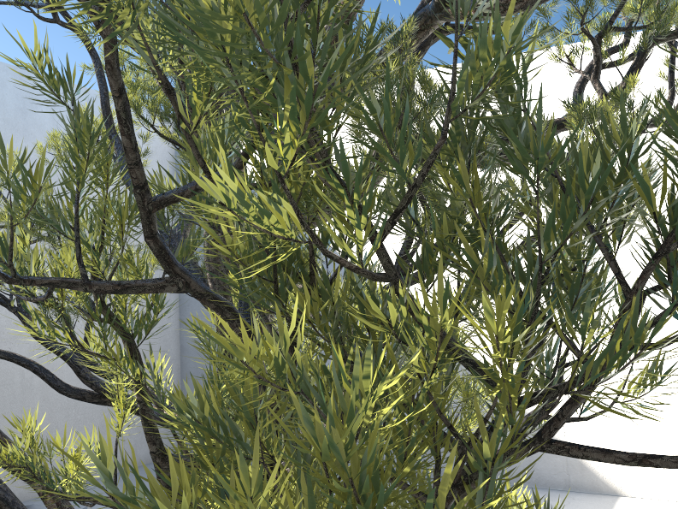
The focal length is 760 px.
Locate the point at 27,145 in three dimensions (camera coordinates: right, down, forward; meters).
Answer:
(-2.00, -0.70, 4.84)

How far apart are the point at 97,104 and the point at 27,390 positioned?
2.07 m

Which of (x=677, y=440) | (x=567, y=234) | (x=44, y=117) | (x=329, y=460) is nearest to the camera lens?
(x=329, y=460)

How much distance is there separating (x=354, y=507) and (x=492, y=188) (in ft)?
0.48

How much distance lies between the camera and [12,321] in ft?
15.2

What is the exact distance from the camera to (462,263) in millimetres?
325

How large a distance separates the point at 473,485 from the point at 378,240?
130 mm

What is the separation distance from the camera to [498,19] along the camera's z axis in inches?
10.6

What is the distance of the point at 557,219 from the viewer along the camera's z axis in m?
0.31

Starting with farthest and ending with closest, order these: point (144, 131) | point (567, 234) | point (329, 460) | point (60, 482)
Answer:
1. point (144, 131)
2. point (60, 482)
3. point (567, 234)
4. point (329, 460)

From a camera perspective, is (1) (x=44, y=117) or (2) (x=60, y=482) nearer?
(2) (x=60, y=482)

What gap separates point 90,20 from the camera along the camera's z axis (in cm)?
27

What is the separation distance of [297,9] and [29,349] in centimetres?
494

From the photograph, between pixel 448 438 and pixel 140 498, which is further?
pixel 448 438

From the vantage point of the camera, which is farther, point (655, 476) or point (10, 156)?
point (655, 476)

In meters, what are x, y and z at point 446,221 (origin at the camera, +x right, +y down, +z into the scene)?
(0.05, -0.02, 0.36)

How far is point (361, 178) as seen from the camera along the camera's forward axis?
0.96 feet

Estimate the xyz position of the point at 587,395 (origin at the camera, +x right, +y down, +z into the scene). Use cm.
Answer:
(10, 6, 31)

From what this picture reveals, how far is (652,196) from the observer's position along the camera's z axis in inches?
11.5

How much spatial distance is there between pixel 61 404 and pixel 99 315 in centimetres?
478

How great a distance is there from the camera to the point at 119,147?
82.9 inches

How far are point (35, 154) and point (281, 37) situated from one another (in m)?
5.07

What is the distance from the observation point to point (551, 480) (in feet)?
15.4
